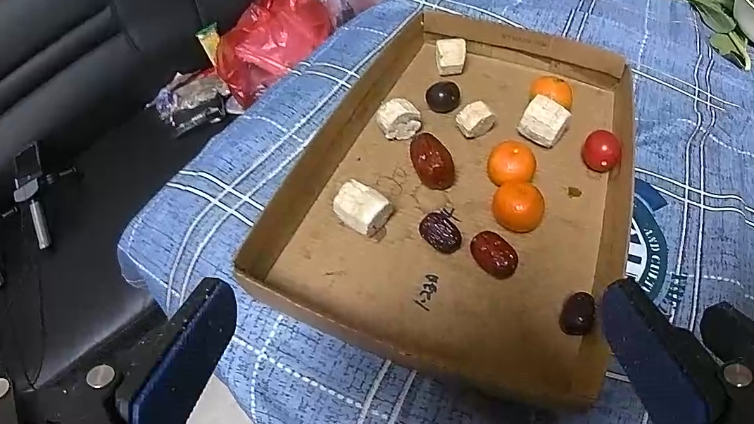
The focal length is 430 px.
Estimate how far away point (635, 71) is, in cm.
39.8
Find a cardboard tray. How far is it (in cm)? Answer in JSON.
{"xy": [489, 332], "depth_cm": 23.1}
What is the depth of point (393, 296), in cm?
24.5
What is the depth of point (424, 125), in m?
0.342
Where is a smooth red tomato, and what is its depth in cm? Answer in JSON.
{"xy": [602, 151], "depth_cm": 30.0}
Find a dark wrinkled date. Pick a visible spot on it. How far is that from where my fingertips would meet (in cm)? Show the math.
Where the fingertips would meet: pixel (418, 266), depth: about 13.1 cm
Dark wrinkled date: pixel (493, 253), depth: about 24.8 cm
Forward = object depth - fingertip depth = 24.8 - 13.1 = 11.7 cm
Right of the fingertips: about 4.4 cm
Down from the fingertips: about 2.4 cm
Straight-line distance = sqrt(forward^2 + right^2 + down^2) = sqrt(11.7^2 + 4.4^2 + 2.4^2) = 12.7 cm
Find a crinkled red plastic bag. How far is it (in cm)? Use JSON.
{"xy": [281, 27], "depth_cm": 73.7}
